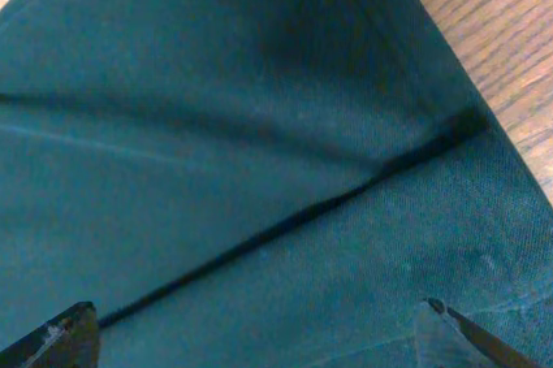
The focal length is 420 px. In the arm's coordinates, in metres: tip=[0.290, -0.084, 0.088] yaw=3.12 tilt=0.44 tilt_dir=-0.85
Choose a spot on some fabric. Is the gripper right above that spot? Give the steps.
Fabric: pixel (198, 90)
Where the gripper would land: (321, 234)
Error right in the picture ~ -0.059 m
Error up in the picture ~ 0.065 m
Picture right, in the arm's axes = (cos(yaw), sin(yaw)) = (cos(3.12), sin(3.12)) = (-1.000, 0.022)
Picture up, in the arm's axes = (-sin(yaw), cos(yaw)) = (-0.022, -1.000)
Move = error right * picture right + error up * picture up = -0.059 * (-1.000, 0.022) + 0.065 * (-0.022, -1.000) = (0.058, -0.066) m
Target = tip + move = (0.290, -0.084) + (0.058, -0.066) = (0.348, -0.150) m
Distance to move = sqrt(0.058**2 + (-0.066)**2) = 0.088 m
Lined up (within 0.02 m)? 0.088 >= 0.02, so no
